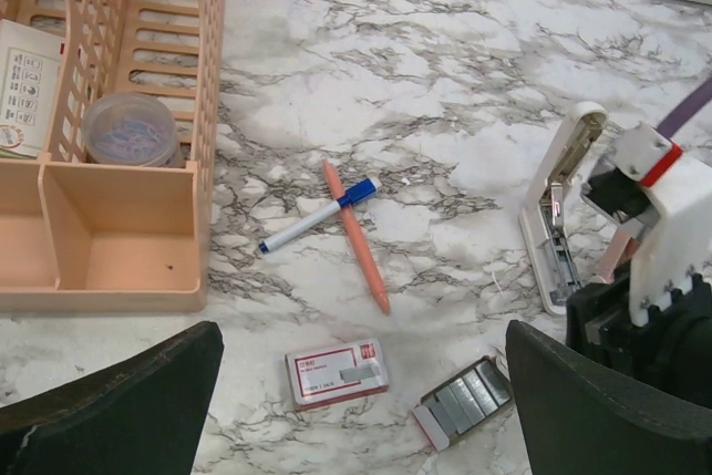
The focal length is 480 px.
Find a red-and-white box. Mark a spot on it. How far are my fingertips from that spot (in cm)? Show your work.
Where the fingertips would meet: at (361, 332), depth ~ 14.9 cm
Red-and-white box: at (337, 373), depth ~ 33.8 cm
Ahead = object depth - fingertip depth = 33.8 - 14.9 = 18.9 cm
Right of the fingertips ~ -2.7 cm
Down from the fingertips ~ 5.3 cm
Straight-line distance = sqrt(ahead**2 + right**2 + down**2) = sqrt(18.9**2 + (-2.7)**2 + 5.3**2) = 19.8 cm
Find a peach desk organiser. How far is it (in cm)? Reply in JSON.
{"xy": [53, 233], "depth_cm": 28.2}
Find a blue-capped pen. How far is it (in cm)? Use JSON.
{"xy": [362, 190], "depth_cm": 38.8}
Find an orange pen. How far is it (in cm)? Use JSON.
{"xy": [352, 227], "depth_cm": 38.9}
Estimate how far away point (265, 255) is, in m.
0.374
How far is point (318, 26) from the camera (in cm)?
47.4
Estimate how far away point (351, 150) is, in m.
0.428
